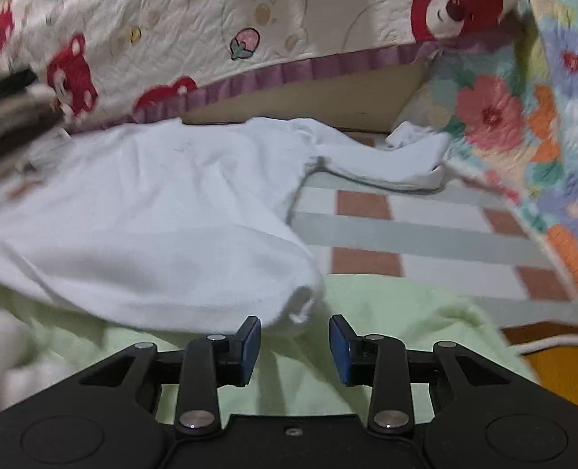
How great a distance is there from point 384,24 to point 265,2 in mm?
245

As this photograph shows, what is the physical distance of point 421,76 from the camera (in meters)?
0.577

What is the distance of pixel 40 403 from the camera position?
0.157 feet

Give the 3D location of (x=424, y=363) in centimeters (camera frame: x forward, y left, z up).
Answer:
(8.4, -3.9, -3.7)

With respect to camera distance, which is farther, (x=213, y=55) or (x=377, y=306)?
(x=213, y=55)

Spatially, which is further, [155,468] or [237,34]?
[237,34]

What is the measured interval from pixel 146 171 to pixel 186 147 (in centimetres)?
10.7

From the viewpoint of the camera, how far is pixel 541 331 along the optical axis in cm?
21.9

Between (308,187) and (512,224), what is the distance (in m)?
0.285

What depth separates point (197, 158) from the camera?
1.642 feet

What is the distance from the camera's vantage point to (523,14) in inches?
16.54

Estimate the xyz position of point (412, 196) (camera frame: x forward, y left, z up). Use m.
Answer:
(0.420, -0.166, 0.053)

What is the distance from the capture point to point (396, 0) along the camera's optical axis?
499 mm

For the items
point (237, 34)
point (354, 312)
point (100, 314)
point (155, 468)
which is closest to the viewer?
point (155, 468)

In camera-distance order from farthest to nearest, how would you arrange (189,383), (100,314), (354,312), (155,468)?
(354,312) → (100,314) → (189,383) → (155,468)

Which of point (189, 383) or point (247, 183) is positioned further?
point (247, 183)

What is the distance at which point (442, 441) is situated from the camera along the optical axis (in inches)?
1.78

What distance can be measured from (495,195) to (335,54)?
1.319 ft

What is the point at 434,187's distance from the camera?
430mm

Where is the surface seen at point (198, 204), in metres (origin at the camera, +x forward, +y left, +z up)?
(0.380, 0.107, 0.036)

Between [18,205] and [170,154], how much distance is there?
0.919 ft

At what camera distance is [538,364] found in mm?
194

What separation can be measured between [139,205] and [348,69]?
46.8cm
